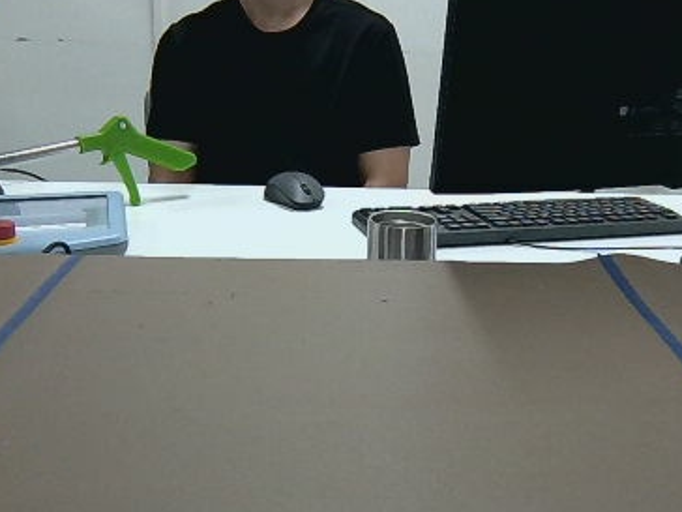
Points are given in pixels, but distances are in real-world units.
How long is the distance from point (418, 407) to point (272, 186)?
2.749 ft

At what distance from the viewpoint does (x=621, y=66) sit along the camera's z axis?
74.3 centimetres

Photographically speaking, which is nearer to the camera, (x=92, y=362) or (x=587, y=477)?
(x=587, y=477)

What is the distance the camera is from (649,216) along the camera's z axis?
1159 mm

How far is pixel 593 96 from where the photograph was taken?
29.28 inches

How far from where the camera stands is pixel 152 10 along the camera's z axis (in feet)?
8.116

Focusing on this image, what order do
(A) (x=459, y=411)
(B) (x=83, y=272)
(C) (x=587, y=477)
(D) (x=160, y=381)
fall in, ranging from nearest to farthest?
1. (C) (x=587, y=477)
2. (A) (x=459, y=411)
3. (D) (x=160, y=381)
4. (B) (x=83, y=272)

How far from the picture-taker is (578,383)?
18.13 inches

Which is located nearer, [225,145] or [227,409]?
[227,409]

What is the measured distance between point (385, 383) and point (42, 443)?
0.170m

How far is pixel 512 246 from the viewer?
3.507ft

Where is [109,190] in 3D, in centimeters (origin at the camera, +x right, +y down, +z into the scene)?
(-32.2, -9.1, 124.6)

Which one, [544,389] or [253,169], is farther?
[253,169]

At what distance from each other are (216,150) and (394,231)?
896mm

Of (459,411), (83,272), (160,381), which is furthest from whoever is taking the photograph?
(83,272)

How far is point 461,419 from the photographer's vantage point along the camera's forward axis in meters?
0.421

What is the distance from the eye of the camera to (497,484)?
0.363 metres

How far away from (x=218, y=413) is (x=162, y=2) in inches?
87.60

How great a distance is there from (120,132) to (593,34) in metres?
0.679

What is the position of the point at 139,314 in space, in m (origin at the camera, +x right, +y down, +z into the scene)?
(-0.125, 0.036, 0.548)

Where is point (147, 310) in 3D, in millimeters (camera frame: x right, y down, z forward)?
(-122, 35, 556)

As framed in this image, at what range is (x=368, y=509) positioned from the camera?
346mm

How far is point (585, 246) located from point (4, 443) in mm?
830
